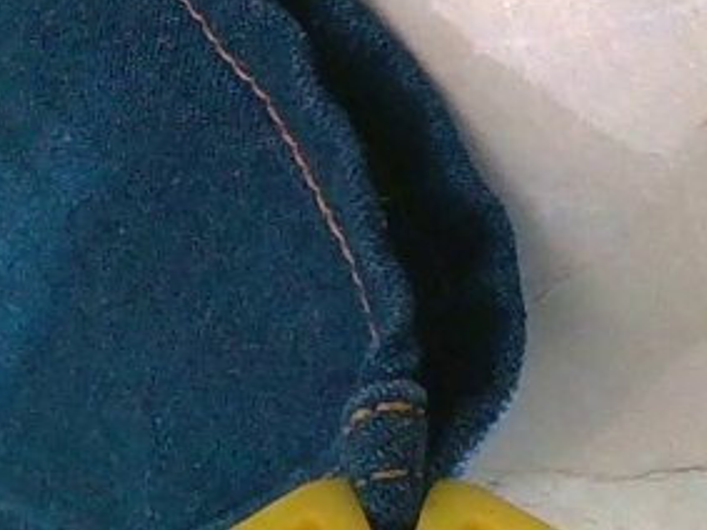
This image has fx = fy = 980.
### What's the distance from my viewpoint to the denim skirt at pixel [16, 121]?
about 157 millimeters

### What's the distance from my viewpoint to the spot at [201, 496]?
about 169 millimeters

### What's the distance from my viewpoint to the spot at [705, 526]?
about 106 millimeters

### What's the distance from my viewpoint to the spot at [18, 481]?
about 222 millimeters

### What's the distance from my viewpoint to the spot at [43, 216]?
about 163 millimeters

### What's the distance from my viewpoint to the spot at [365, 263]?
about 115 millimeters

